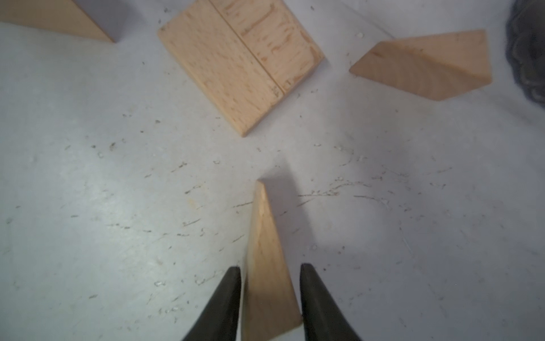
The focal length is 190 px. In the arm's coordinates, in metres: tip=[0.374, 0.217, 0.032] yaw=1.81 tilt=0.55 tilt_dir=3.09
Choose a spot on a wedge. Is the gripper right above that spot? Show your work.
Wedge: at (263, 230)
Where the gripper would land: (270, 276)
Gap right in the image ≈ -0.005 m
Gap up in the image ≈ 0.024 m
Image right, in the arm's axes = (cos(yaw), sin(yaw)) = (cos(1.81), sin(1.81)) = (-0.237, 0.972)
Image up, in the arm's axes = (-sin(yaw), cos(yaw)) = (-0.972, -0.237)
Move = gap right × image right + gap up × image up = -0.005 × (-0.237, 0.972) + 0.024 × (-0.972, -0.237) = (-0.022, -0.011) m
Goal = tip + move = (0.374, 0.217) + (-0.022, -0.011) = (0.352, 0.206) m
Distance to move = √((-0.022)² + (-0.011)²) = 0.025 m
Lined up (within 0.02 m)? 0.025 ≥ 0.02, so no
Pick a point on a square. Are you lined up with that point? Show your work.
Square: at (239, 58)
Where the gripper would land: (270, 276)
Gap right in the image ≈ -0.017 m
Gap up in the image ≈ 0.101 m
Image right, in the arm's axes = (cos(yaw), sin(yaw)) = (cos(1.81), sin(1.81)) = (-0.237, 0.972)
Image up, in the arm's axes = (-sin(yaw), cos(yaw)) = (-0.972, -0.237)
Move = gap right × image right + gap up × image up = -0.017 × (-0.237, 0.972) + 0.101 × (-0.972, -0.237) = (-0.094, -0.040) m
Goal = tip + move = (0.374, 0.217) + (-0.094, -0.040) = (0.280, 0.177) m
Distance to move = √((-0.094)² + (-0.040)²) = 0.102 m
Lined up (within 0.02 m)? 0.102 ≥ 0.02, so no
